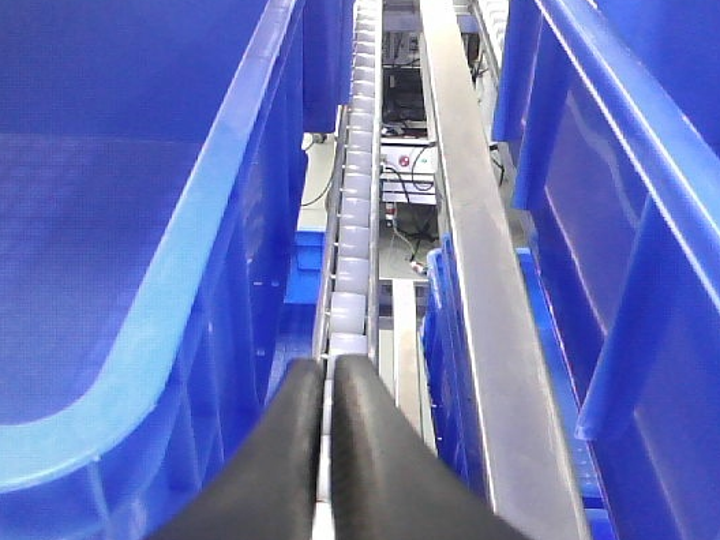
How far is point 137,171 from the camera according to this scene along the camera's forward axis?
19.59 inches

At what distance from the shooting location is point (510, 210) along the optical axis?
0.455 m

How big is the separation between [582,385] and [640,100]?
14.8cm

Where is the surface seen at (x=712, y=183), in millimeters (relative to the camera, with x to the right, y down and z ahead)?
(100, -25, 197)

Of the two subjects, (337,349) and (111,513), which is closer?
(111,513)

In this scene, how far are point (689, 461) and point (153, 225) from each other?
349 mm

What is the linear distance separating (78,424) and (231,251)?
0.337 feet

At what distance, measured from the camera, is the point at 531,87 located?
432mm

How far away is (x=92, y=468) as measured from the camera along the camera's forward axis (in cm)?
13.8

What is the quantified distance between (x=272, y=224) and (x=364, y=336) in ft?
0.276

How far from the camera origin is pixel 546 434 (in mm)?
295

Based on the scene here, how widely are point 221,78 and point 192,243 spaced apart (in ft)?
1.139

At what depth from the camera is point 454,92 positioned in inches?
22.78

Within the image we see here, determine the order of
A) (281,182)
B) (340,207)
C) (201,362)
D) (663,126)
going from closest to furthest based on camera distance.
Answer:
(201,362), (663,126), (281,182), (340,207)

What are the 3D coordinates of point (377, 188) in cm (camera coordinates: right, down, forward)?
(1.3, -6.2, 51.4)

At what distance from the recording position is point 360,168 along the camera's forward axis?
0.500 metres

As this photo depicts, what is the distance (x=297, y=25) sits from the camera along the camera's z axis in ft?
1.317

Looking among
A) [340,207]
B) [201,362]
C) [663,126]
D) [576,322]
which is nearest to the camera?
[201,362]

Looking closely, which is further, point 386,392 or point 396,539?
point 386,392

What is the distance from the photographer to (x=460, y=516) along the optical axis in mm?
73

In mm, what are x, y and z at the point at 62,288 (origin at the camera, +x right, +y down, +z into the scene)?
(-178, 11, 398)

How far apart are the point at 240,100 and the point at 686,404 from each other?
0.189 meters

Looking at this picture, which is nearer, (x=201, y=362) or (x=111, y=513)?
(x=111, y=513)
